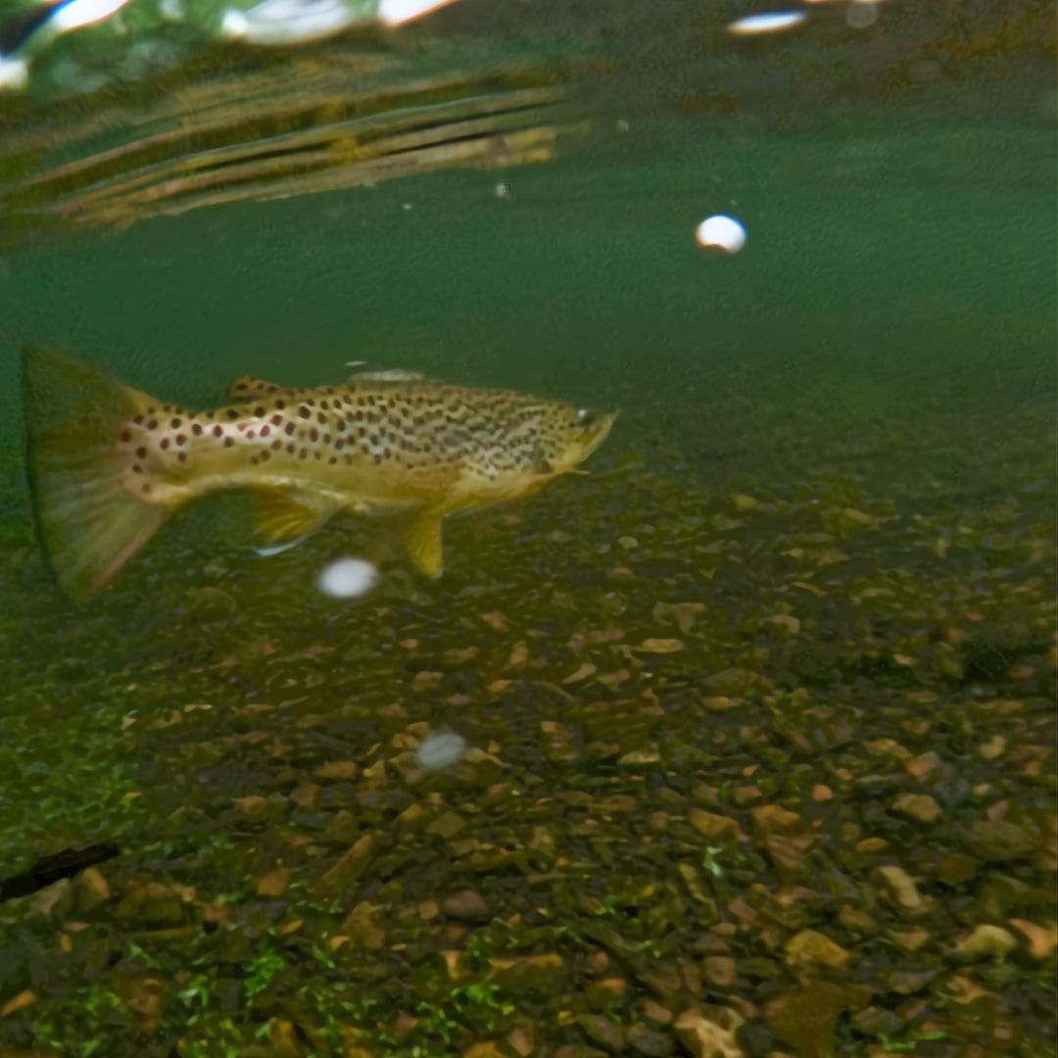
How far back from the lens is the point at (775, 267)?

43.5 inches

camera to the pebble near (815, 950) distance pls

34.1 inches

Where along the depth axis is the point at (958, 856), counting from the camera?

35.6 inches

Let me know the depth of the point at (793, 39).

39.8 inches

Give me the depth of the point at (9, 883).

36.2 inches

